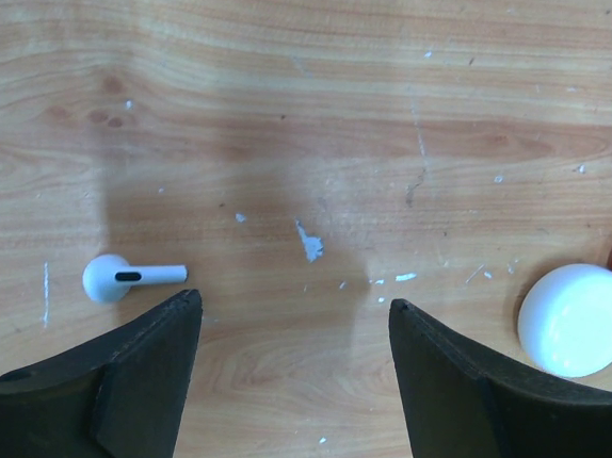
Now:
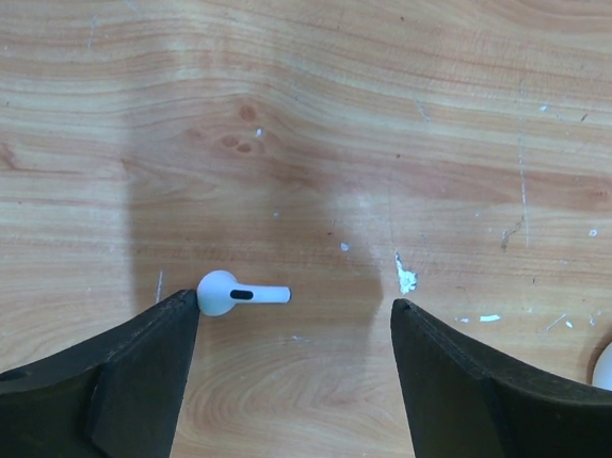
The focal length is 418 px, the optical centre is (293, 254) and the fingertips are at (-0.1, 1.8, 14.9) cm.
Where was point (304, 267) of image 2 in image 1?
[200, 242]
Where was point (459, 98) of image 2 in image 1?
[338, 50]
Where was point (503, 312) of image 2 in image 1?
[419, 269]
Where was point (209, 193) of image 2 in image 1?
[84, 174]
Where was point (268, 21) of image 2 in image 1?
out of view
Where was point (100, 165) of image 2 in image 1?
out of view
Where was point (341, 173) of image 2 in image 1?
[224, 140]
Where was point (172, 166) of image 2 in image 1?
[38, 149]
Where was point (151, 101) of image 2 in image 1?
[3, 80]
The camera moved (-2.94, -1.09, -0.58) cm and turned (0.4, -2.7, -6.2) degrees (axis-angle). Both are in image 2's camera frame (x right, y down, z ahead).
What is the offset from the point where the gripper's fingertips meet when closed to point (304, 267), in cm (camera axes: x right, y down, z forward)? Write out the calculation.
Same point in image 1: (200, 242)
Lens distortion: small
Without the rotation = (200, 242) rotated by (-0.4, 2.7, 6.2) degrees = (222, 236)
Parallax in x = 222 - 304 = -82 px
Pixels from centre = 222 - 293 = -71 px
Depth = (focal length * move right - pixels from centre * move ahead) / parallax = (418 * (-2.94) - (-71) * (-0.58)) / (-82) = (-1228.92 - 41.18) / (-82) = -1270.1 / (-82) = 15.5 cm
Right of the camera = (x - centre x) * depth / focal length = (304 - 293) * 15.5 / 418 = 0.4 cm
Down from the camera = (y - centre y) * depth / focal length = (267 - 254) * 15.5 / 418 = 0.5 cm
From the fingertips = (right, down, depth) - fingertips = (0.4, 0.5, 15.5) - (-0.1, 1.8, 14.9) = (0.5, -1.3, 0.6) cm
Between the fingers? maybe
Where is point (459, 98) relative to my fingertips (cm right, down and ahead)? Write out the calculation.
Same point in image 1: (338, 50)
Lens distortion: small
Without the rotation = (338, 50) rotated by (-0.4, 2.7, 6.2) degrees = (380, 59)
Parallax in x = 380 - 459 = -79 px
Pixels from centre = 380 - 293 = 87 px
Depth = (focal length * move right - pixels from centre * move ahead) / parallax = (418 * (-2.94) - 87 * (-0.58)) / (-79) = (-1228.92 - (-50.46)) / (-79) = -1178.46 / (-79) = 14.9 cm
Right of the camera = (x - centre x) * depth / focal length = (459 - 293) * 14.9 / 418 = 5.9 cm
Down from the camera = (y - centre y) * depth / focal length = (98 - 254) * 14.9 / 418 = -5.6 cm
From the fingertips = (right, down, depth) - fingertips = (5.9, -5.6, 14.9) - (-0.1, 1.8, 14.9) = (6.0, -7.4, 0.0) cm
Between the fingers? no
